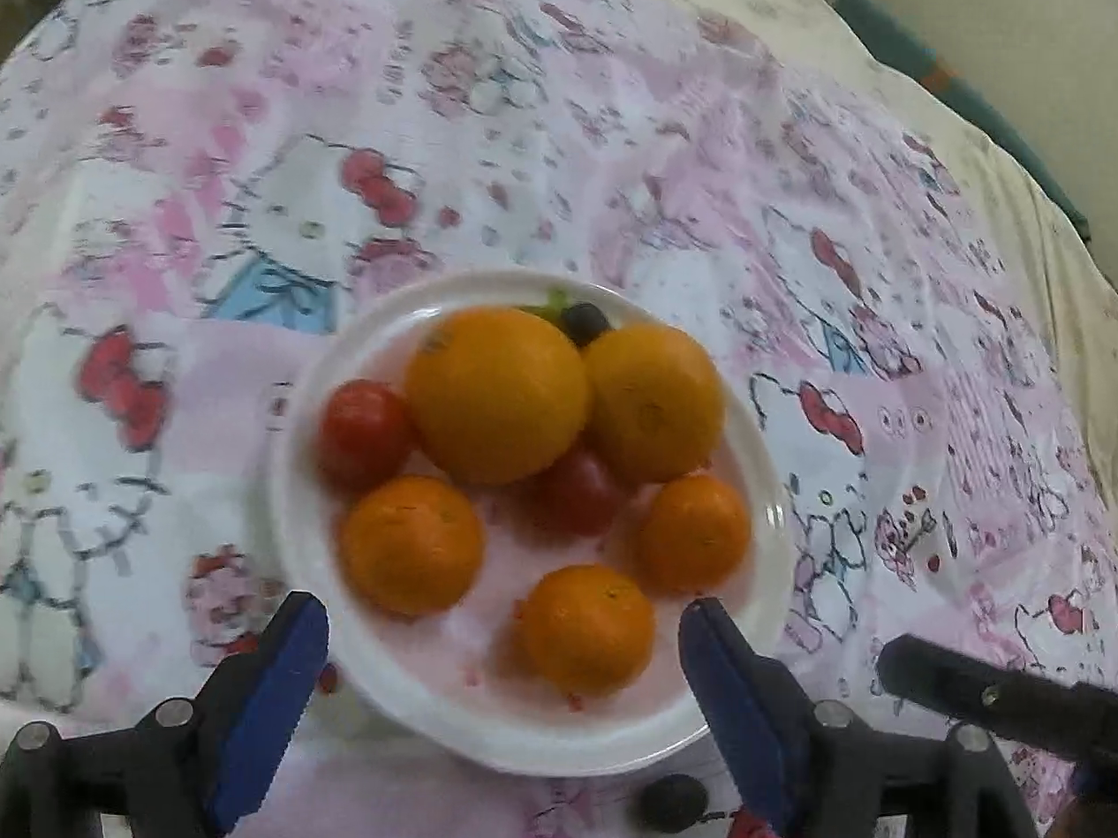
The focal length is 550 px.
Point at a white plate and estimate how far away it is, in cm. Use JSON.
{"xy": [436, 675], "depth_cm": 15.6}
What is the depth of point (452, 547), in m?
0.16
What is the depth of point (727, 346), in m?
0.26
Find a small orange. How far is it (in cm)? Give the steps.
Position in the image: (411, 540)
Endpoints: (349, 578), (477, 515)
Size in pixels = √((477 - 349)² + (578 - 515)²) = 143 px
True size ≈ 4.3 cm
Distance = focal length · true size / size in pixels = 550 · 4.3 / 143 = 16.5 cm
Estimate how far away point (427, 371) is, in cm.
17.0
